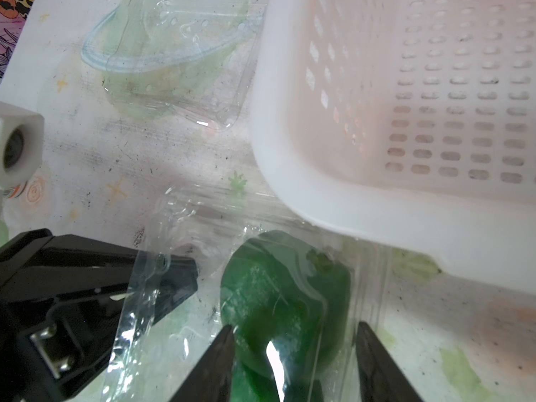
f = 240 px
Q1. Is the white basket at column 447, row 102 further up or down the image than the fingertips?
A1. up

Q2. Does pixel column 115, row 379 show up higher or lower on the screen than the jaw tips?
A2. lower

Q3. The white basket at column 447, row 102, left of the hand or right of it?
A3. right

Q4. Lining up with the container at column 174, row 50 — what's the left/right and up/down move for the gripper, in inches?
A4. 4.9 to the left and 4.1 up

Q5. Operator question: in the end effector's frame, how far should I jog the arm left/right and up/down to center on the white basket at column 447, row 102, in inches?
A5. 3.9 to the right and 2.7 up

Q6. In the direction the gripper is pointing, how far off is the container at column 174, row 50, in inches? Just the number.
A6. 8.7

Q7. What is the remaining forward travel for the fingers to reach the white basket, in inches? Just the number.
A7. 4.1

